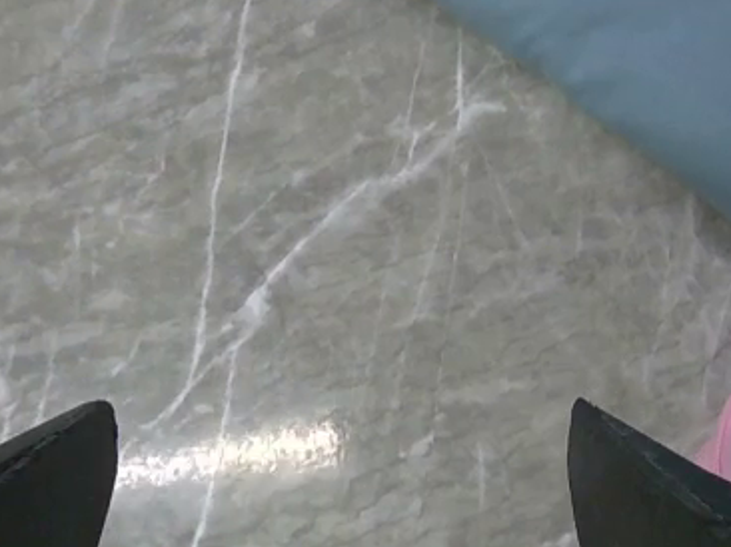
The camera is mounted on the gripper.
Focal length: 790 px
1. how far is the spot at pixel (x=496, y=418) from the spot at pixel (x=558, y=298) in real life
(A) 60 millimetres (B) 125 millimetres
A
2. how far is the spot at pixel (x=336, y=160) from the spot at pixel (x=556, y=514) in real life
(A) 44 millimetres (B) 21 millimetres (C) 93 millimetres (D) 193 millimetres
D
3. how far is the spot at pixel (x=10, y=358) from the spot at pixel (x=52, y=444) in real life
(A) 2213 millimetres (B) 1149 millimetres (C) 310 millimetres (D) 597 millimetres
C
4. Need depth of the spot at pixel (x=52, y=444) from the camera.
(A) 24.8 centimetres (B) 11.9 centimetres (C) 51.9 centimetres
B
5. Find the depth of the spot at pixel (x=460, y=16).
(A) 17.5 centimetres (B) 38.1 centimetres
B
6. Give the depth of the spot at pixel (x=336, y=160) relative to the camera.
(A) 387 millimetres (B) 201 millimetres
A
